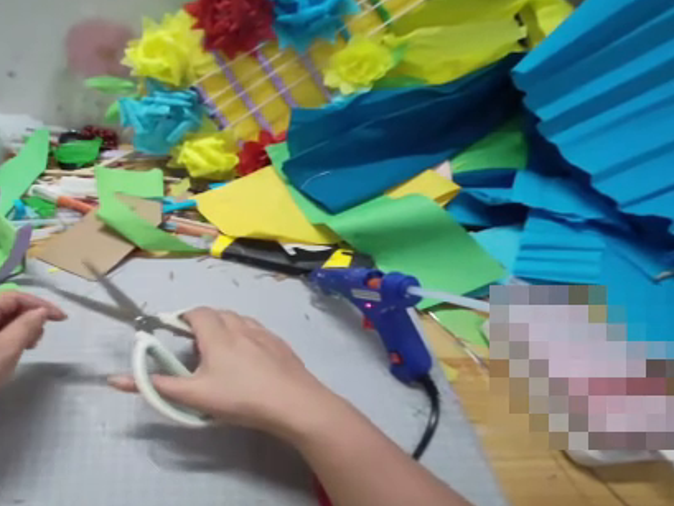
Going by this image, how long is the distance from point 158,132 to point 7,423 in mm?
390

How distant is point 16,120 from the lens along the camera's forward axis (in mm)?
545

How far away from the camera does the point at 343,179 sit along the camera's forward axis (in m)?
0.538

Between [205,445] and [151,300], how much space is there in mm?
164

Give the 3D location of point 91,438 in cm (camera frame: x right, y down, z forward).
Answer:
(-15.8, 16.1, 30.1)

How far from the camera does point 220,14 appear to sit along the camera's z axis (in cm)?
47.4

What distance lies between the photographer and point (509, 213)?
1.851 feet

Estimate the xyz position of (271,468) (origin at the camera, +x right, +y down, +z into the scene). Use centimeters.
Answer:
(-3.9, 18.2, 31.8)

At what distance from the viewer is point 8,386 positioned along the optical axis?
0.310 m

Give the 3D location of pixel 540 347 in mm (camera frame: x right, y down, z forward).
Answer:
(143, 95, 433)

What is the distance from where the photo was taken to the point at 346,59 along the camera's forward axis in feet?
1.718

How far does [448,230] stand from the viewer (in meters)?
0.485

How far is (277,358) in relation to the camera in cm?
30.9

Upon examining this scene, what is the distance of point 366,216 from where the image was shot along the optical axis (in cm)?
48.6

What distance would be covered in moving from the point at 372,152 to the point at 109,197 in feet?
0.834

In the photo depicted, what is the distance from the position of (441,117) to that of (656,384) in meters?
0.335
